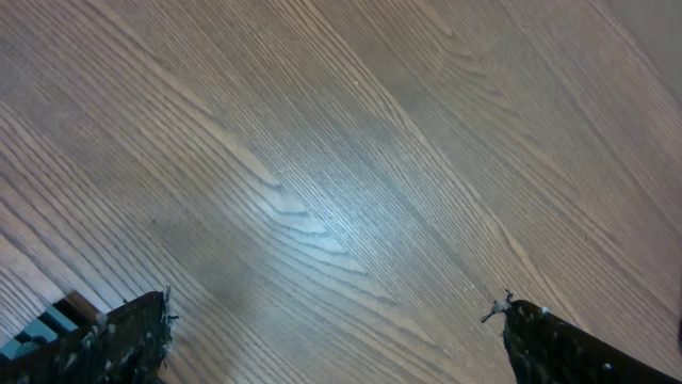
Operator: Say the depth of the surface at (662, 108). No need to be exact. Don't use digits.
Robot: fifty-two centimetres
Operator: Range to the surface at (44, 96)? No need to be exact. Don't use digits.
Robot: thirty centimetres
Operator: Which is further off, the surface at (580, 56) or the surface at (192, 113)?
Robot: the surface at (580, 56)
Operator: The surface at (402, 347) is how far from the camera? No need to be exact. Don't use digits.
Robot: thirty-eight centimetres
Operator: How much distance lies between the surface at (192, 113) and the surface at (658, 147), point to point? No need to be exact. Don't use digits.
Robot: sixty-five centimetres
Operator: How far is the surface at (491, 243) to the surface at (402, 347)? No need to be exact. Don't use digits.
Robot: sixteen centimetres
